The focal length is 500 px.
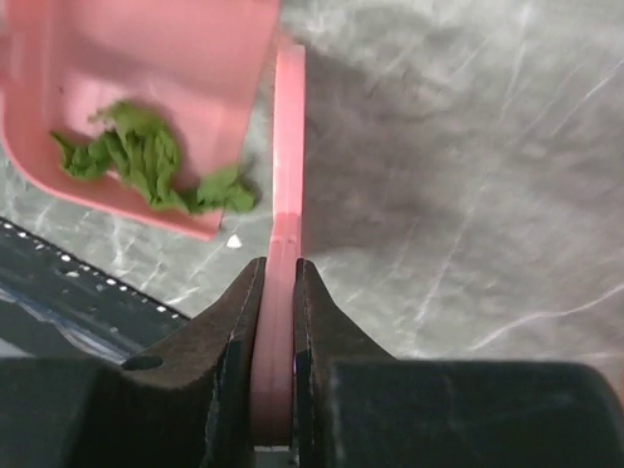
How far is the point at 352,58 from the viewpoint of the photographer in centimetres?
23.3

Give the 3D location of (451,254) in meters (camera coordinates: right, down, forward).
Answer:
(0.073, 0.011, 0.263)

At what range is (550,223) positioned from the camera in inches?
9.47

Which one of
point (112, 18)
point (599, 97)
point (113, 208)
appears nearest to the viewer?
point (599, 97)

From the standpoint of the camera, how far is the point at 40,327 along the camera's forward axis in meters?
0.388

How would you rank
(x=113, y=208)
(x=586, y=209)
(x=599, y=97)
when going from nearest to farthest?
(x=599, y=97) → (x=586, y=209) → (x=113, y=208)

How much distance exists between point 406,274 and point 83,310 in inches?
9.54

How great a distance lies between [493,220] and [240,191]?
0.135 m

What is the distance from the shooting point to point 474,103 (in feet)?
0.743

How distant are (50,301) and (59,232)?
6.5 centimetres

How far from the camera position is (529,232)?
0.805 feet

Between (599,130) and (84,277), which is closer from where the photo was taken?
(599,130)

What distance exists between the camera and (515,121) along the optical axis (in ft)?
0.737

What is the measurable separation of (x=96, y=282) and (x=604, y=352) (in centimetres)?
32.0

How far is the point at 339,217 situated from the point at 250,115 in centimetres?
7.3

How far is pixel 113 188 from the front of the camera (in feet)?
0.951

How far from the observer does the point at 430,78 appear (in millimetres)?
227

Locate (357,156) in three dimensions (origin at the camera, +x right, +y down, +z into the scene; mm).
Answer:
(23, -40, 254)

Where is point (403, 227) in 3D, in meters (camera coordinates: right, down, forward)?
(0.048, -0.004, 0.264)

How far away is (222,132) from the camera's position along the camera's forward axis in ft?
0.885

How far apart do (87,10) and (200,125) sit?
0.083 m

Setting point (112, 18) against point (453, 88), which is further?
point (112, 18)

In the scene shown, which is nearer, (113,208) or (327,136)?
(327,136)
